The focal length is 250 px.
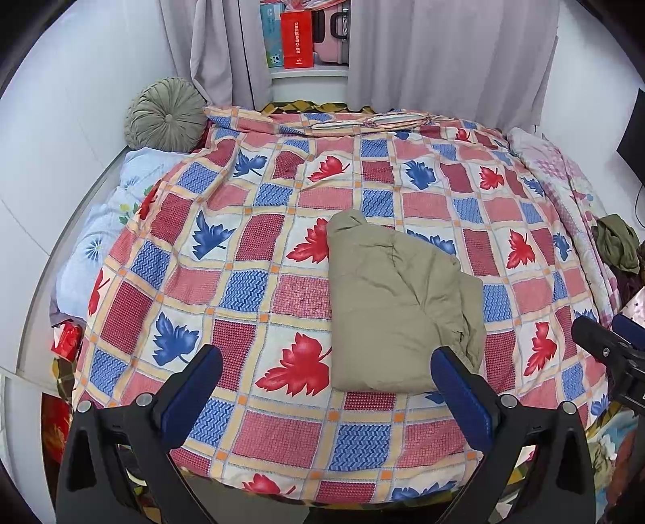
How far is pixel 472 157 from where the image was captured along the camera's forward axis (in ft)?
2.416

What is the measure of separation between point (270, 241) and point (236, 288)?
0.139 meters

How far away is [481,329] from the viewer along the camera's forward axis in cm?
38.4

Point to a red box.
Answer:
(297, 38)

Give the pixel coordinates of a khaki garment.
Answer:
[397, 308]

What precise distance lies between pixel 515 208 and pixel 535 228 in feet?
0.321

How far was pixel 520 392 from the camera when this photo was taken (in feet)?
1.221

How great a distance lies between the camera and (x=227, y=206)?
624 millimetres

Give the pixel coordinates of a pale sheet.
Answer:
(96, 241)

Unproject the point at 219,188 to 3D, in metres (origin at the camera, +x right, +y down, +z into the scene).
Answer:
(-0.302, -0.251, 0.643)

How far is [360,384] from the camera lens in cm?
34.7

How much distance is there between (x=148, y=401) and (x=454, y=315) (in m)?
0.425

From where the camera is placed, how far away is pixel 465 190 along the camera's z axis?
0.671m

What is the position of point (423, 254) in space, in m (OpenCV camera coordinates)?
(0.174, -0.037, 0.416)

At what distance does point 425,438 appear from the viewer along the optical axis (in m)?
0.347

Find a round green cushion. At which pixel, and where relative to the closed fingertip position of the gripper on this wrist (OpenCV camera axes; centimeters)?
[165,115], offset (-59.8, -63.7, 51.7)

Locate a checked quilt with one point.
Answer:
[250, 258]

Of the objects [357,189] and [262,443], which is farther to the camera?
[357,189]

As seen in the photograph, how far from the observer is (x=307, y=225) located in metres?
0.603

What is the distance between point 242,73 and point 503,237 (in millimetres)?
1169

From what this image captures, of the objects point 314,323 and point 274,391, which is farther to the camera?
point 314,323

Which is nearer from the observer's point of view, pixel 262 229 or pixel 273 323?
pixel 273 323
